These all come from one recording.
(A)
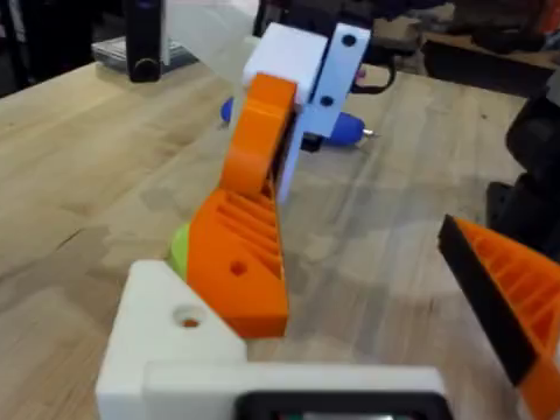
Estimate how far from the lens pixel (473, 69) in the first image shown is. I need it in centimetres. I'd estimate 150.7 centimetres.
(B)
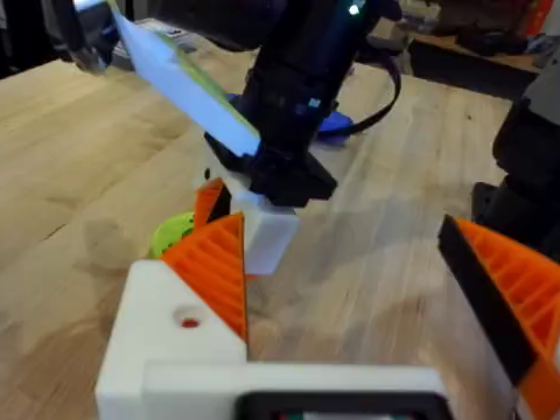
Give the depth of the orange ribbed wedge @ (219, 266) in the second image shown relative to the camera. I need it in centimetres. It's about 12.8 centimetres away.
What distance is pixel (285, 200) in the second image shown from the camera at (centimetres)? Depth: 26.6 centimetres.
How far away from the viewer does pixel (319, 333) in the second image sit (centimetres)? That's 35.1 centimetres.
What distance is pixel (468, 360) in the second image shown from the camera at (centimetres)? It's 35.7 centimetres away.
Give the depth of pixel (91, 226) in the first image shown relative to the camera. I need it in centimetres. 41.7 centimetres.
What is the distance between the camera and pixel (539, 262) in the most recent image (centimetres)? Close to 14.2 centimetres.
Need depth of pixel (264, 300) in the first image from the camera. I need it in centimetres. About 12.4 centimetres.
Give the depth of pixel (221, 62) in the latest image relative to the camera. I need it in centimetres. The depth is 82.4 centimetres.
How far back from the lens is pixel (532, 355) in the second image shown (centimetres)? 11.9 centimetres, roughly.
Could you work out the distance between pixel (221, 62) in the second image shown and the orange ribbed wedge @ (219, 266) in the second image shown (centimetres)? Looks like 76.6 centimetres.
